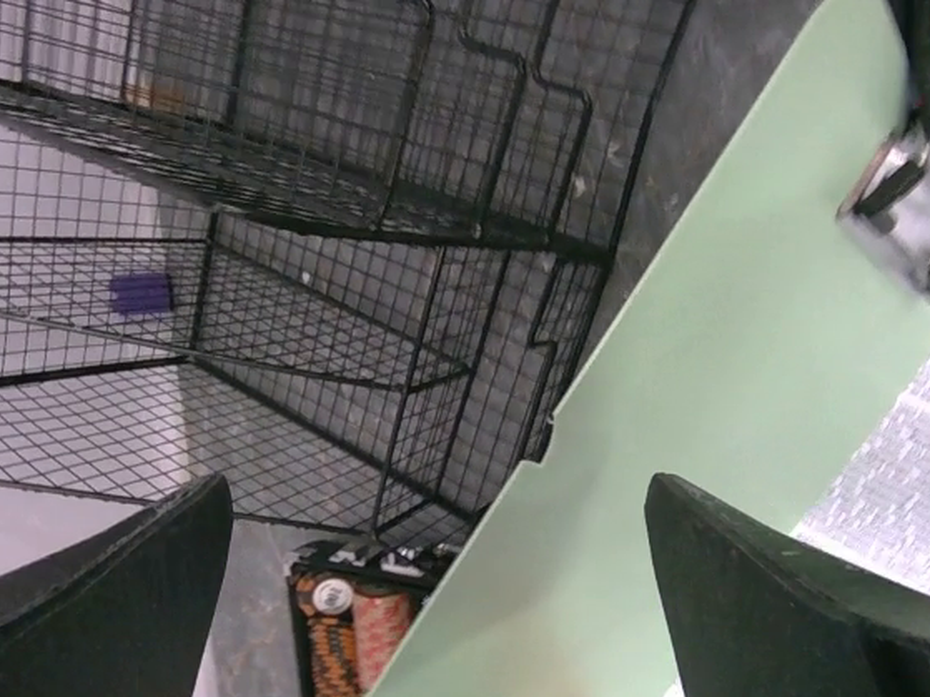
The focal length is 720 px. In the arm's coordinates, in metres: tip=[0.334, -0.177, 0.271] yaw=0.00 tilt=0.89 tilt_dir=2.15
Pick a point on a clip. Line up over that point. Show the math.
Clip: pixel (909, 215)
Where the gripper would land: (732, 363)
Offset right in the image ≈ 0.075 m
Offset up in the image ≈ 0.058 m
Image right, in the arm's axes = (cos(yaw), sin(yaw)) = (cos(0.00), sin(0.00)) = (1.000, 0.000)
Image up, in the arm's axes = (-sin(yaw), cos(yaw)) = (0.000, 1.000)
Move = offset right × image right + offset up × image up = 0.075 × (1.000, 0.000) + 0.058 × (0.000, 1.000) = (0.075, 0.058) m
Target = tip + move = (0.334, -0.177) + (0.075, 0.058) = (0.409, -0.119) m
Distance to move = √(0.075² + 0.058²) = 0.095 m
Lined up before moving (within 0.02 m)? 0.095 ≥ 0.02, so no
